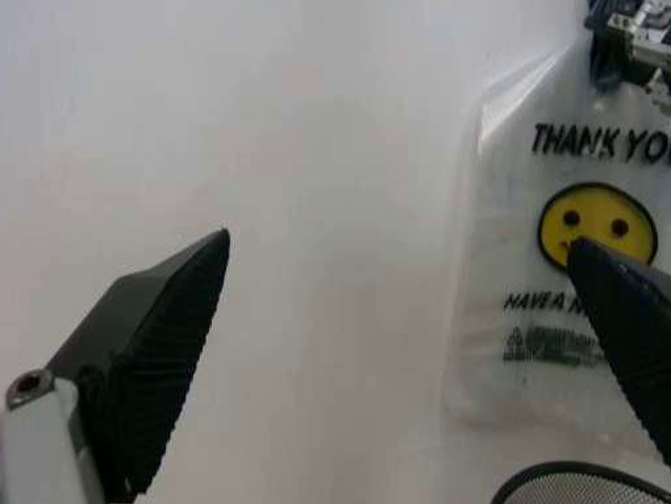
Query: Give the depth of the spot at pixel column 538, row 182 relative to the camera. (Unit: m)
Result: 0.481
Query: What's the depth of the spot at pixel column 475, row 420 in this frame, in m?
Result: 0.553
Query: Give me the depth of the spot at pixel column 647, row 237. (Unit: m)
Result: 0.433
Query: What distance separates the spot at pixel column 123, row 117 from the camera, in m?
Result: 0.503
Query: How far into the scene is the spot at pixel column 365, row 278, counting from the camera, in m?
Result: 0.527
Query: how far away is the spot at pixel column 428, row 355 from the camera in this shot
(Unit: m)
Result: 0.543
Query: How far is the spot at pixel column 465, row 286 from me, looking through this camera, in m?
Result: 0.500
